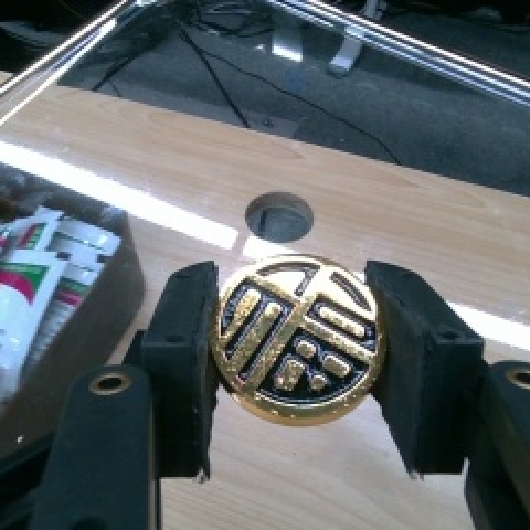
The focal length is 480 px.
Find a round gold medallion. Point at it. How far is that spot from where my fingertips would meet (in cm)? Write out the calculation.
Where the fingertips would meet: pixel (288, 292), depth ≈ 11.2 cm
Round gold medallion: pixel (299, 336), depth ≈ 8.8 cm
Forward = object depth − fingertip depth = 8.8 − 11.2 = -2.4 cm
Right of the fingertips ≈ 0.0 cm
Down from the fingertips ≈ 0.7 cm
Straight-line distance = √(forward² + right² + down²) = √((-2.4)² + 0.0² + 0.7²) = 2.5 cm
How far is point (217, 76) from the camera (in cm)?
154.9
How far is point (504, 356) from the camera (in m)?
0.287
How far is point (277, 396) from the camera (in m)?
0.084
